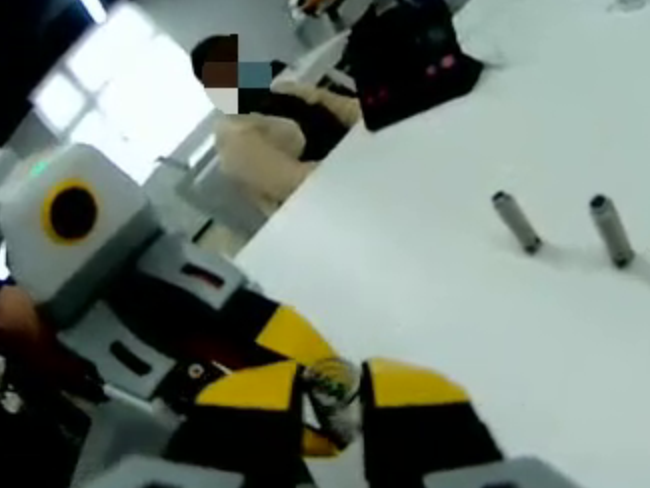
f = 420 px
Prompt: What is the depth value of the surface at (635, 113)? A rough figure will do.
Response: That's 272 millimetres.

Prompt: Between the surface at (405, 275) and the surface at (507, 405), which is further from where the shot was taken?
Response: The surface at (405, 275), it's more distant.

Prompt: distance from the surface at (125, 45) to the surface at (635, 113)? A rough figure will do.
Response: Just about 4634 millimetres.

Prompt: Depth-wise, which is further back, the surface at (545, 333) or the surface at (125, 45)?
Response: The surface at (125, 45), it's more distant.

Prompt: Let me know the depth of the surface at (341, 243). A rough figure will do.
Response: 522 millimetres, roughly.

Prompt: For this image, determine the depth of the surface at (57, 353). A rough figure will do.
Response: The depth is 207 millimetres.

